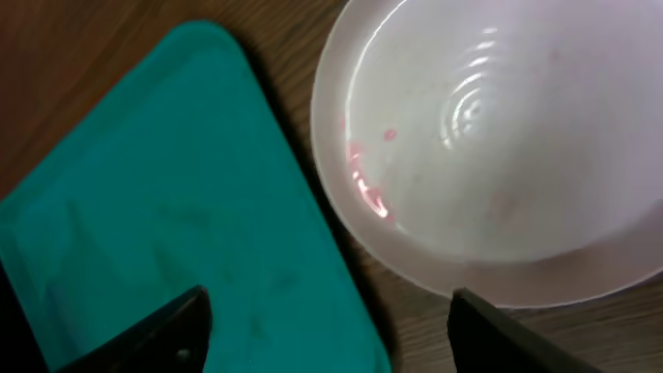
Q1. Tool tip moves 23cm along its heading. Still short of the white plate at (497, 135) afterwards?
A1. nope

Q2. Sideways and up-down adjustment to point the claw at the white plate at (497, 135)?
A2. right 9.0cm, up 2.1cm

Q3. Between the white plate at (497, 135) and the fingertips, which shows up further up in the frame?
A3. the white plate at (497, 135)

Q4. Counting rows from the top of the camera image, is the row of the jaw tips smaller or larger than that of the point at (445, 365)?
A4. smaller

